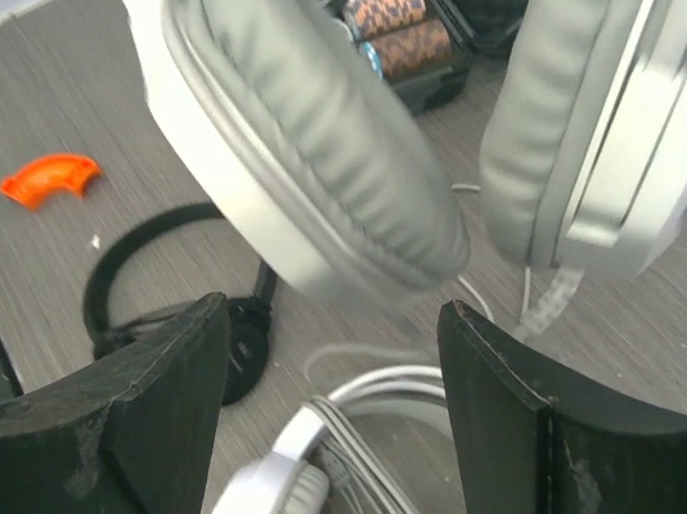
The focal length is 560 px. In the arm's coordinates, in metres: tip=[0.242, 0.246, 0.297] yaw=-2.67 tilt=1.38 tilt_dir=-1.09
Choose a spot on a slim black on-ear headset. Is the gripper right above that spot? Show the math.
Slim black on-ear headset: at (248, 307)
Going straight down, the gripper lands at: (331, 310)
Error right in the picture: about -0.068 m
Error up in the picture: about 0.100 m
Picture right, in the arm's axes = (cos(yaw), sin(yaw)) = (cos(-2.67), sin(-2.67)) = (-0.891, -0.454)
Picture up, in the arm's axes = (-sin(yaw), cos(yaw)) = (0.454, -0.891)
Move = error right * picture right + error up * picture up = -0.068 * (-0.891, -0.454) + 0.100 * (0.454, -0.891) = (0.106, -0.058) m
Goal = tip + move = (0.242, 0.246) + (0.106, -0.058) = (0.348, 0.188) m
Length of the move = sqrt(0.106^2 + (-0.058)^2) = 0.121 m
Lined up (within 0.02 m)? 0.121 >= 0.02, so no
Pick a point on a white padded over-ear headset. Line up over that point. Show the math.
White padded over-ear headset: at (268, 506)
Going straight down, the gripper lands at: (331, 310)
Error right in the picture: about -0.040 m
Error up in the picture: about -0.036 m
Picture right, in the arm's axes = (cos(yaw), sin(yaw)) = (cos(-2.67), sin(-2.67)) = (-0.891, -0.454)
Picture up, in the arm's axes = (-sin(yaw), cos(yaw)) = (0.454, -0.891)
Move = error right * picture right + error up * picture up = -0.040 * (-0.891, -0.454) + (-0.036) * (0.454, -0.891) = (0.019, 0.050) m
Goal = tip + move = (0.242, 0.246) + (0.019, 0.050) = (0.261, 0.296) m
Length of the move = sqrt(0.019^2 + 0.050^2) = 0.053 m
Lined up already (within 0.02 m)? 0.053 >= 0.02, so no
